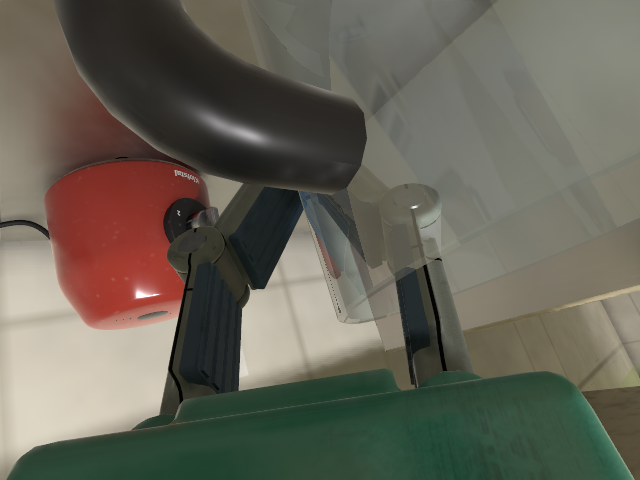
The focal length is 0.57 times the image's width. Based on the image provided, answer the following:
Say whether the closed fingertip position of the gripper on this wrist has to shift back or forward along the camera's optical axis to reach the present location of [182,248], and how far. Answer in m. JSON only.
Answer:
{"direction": "back", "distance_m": 0.030}

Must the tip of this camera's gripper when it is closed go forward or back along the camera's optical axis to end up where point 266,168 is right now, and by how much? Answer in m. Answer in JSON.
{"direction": "back", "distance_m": 0.070}

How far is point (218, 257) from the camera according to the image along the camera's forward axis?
0.096m

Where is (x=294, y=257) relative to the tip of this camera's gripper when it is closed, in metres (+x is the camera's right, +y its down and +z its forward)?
(-0.046, 0.051, 0.611)

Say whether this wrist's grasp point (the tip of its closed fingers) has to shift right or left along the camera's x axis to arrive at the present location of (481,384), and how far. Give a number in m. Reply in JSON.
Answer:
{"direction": "right", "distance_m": 0.023}

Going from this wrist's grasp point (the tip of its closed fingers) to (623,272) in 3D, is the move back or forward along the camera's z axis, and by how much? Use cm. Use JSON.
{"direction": "forward", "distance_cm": 12.1}

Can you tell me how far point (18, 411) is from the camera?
1.355ft

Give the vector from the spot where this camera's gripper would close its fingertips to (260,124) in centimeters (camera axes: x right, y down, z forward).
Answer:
(-0.4, 0.1, -7.4)

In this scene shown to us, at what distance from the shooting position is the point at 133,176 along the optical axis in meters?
0.362

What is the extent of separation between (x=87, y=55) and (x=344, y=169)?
0.128 feet

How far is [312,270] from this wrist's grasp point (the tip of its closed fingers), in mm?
631

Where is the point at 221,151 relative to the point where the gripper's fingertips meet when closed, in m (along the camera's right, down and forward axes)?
(-0.009, 0.005, -0.074)

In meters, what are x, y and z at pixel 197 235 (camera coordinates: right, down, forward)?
(-0.032, -0.001, 0.099)

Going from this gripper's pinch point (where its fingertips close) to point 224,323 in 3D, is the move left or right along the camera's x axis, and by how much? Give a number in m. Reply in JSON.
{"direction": "left", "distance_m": 0.018}

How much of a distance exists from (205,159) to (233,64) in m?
0.014

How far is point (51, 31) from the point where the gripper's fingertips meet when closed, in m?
0.232

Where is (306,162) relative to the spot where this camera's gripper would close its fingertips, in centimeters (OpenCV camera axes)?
(0.2, 0.5, -6.7)

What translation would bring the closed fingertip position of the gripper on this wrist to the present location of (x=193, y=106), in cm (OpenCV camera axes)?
(-1.2, 0.0, -7.7)

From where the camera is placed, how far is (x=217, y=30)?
0.894ft
